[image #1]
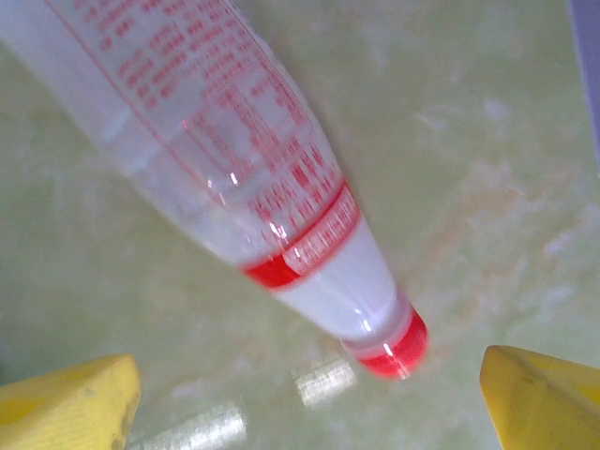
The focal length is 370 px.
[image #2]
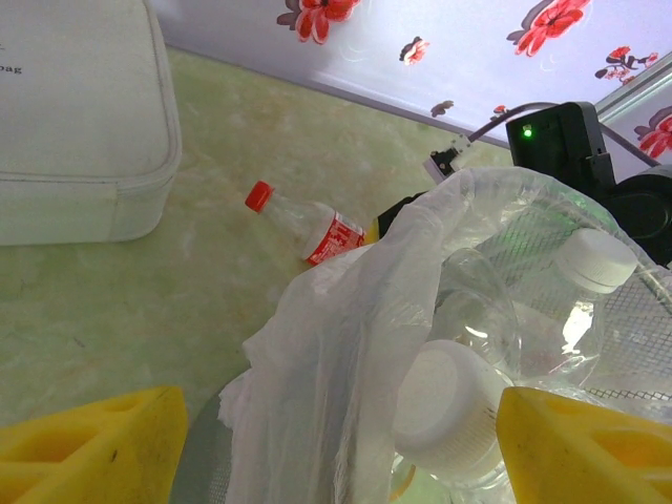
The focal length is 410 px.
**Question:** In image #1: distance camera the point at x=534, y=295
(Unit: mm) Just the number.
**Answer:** 173

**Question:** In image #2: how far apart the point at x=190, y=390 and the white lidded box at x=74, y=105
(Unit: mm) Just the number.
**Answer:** 237

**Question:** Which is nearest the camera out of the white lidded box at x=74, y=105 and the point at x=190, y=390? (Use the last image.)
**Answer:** white lidded box at x=74, y=105

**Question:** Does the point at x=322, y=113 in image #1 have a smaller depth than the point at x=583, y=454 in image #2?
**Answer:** No.

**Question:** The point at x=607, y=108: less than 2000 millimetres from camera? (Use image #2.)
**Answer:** Yes.

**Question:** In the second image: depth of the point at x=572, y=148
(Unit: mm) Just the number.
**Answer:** 338

